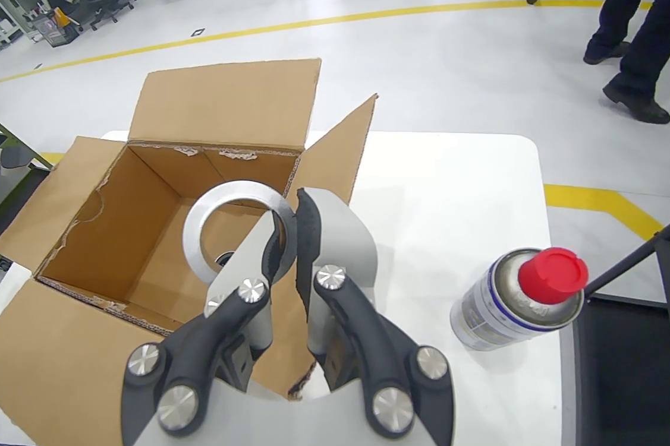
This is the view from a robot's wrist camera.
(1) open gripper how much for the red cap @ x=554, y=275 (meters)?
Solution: 0.040 meters
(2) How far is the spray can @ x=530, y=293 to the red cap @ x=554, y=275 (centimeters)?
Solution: 2.4 centimeters
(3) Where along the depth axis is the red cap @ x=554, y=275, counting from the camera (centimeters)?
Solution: 17.3 centimeters
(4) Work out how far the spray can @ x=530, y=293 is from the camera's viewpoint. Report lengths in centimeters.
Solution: 19.1 centimeters
